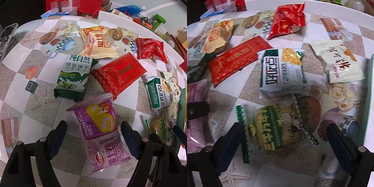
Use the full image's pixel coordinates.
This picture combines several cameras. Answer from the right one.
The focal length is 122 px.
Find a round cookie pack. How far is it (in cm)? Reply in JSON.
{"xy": [273, 127], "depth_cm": 11.9}
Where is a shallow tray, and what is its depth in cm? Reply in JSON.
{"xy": [370, 93], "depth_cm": 11.8}
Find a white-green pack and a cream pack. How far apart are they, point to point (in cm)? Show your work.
White-green pack: at (283, 72), depth ≈ 14.3 cm
Cream pack: at (339, 61), depth ≈ 15.6 cm
Gap in the image plane ≈ 8.2 cm
Depth gap = 15.6 - 14.3 = 1.3 cm
Straight-line distance = sqrt(gap in the image plane^2 + depth gap^2) = sqrt(8.2^2 + 1.3^2) = 8.3 cm
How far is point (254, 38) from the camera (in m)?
0.215
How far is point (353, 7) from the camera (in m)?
0.272
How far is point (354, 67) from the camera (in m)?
0.150
